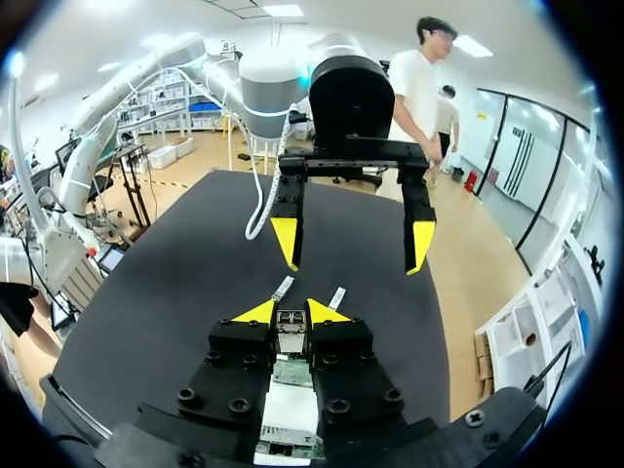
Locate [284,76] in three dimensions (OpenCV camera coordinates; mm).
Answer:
(-19, -208, 229)

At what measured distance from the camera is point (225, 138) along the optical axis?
3.38 metres

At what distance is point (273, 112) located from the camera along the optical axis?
0.28 m

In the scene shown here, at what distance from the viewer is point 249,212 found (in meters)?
0.51

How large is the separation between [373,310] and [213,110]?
437.7 centimetres

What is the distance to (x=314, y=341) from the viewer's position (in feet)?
0.24

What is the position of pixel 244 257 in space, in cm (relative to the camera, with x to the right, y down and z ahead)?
(-10.5, 6.1, 39.0)

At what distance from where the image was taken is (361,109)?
0.13m

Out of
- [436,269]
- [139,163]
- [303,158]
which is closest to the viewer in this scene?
[303,158]

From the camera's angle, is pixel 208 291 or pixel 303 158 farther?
pixel 208 291

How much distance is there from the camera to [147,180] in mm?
2087

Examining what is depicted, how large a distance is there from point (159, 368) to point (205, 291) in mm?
162

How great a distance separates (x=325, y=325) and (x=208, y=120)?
461.0 centimetres

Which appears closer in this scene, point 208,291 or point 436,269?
point 208,291

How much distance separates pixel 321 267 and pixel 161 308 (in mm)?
307

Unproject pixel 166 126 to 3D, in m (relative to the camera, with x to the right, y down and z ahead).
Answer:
(-3.116, -2.381, 3.705)

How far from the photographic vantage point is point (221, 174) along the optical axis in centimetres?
65.0

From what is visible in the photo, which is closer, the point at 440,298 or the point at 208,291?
the point at 208,291

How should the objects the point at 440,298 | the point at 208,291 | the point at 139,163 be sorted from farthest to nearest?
the point at 139,163 → the point at 440,298 → the point at 208,291

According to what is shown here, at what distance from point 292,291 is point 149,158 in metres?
3.06

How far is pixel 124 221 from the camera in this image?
148.2 cm

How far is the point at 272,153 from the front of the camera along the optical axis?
2.63 metres
